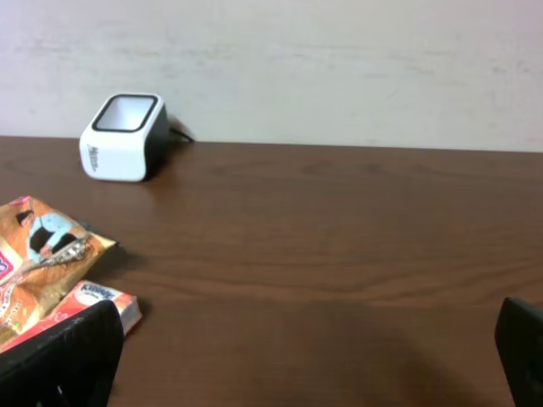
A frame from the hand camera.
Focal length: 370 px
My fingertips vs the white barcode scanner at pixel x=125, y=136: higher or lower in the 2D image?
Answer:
The fingertips are lower in the 2D image.
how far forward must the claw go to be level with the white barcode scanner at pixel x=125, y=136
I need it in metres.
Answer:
Roughly 0.371 m.
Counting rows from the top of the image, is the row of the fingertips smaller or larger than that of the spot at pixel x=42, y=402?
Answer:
The row number is smaller for the fingertips.
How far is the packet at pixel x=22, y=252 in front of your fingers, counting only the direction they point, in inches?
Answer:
7.1 in.
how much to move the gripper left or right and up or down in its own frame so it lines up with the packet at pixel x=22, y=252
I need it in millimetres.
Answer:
The in-plane displacement from the gripper axis to the packet at pixel x=22, y=252 amounts to 233 mm to the left and 90 mm down.
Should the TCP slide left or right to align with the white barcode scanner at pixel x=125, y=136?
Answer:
For the white barcode scanner at pixel x=125, y=136, it's left.
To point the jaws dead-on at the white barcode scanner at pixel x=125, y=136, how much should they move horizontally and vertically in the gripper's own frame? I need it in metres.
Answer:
The alignment correction needed for the white barcode scanner at pixel x=125, y=136 in gripper coordinates is 0.225 m to the left and 0.042 m down.
